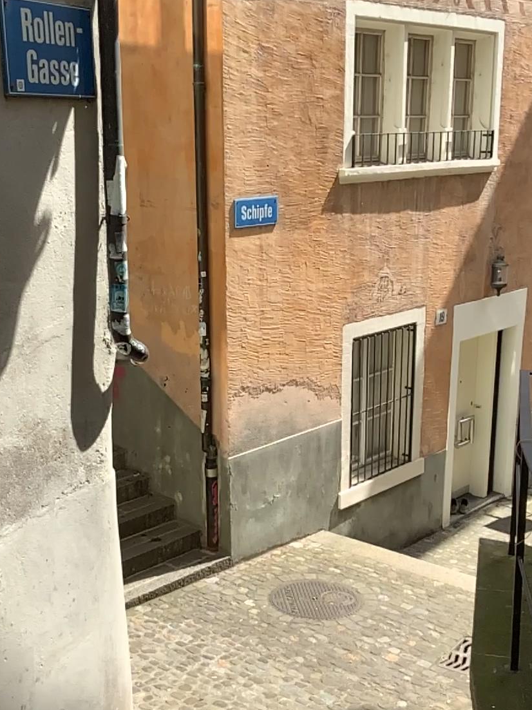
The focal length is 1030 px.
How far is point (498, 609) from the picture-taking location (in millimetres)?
4322

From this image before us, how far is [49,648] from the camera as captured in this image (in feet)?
12.7

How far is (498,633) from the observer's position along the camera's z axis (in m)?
4.17

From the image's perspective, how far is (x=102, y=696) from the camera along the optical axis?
4.23 m

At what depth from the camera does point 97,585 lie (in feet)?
13.8

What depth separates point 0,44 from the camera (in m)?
3.31

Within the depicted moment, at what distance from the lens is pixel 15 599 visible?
12.0 ft

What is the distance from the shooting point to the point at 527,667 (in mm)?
4000
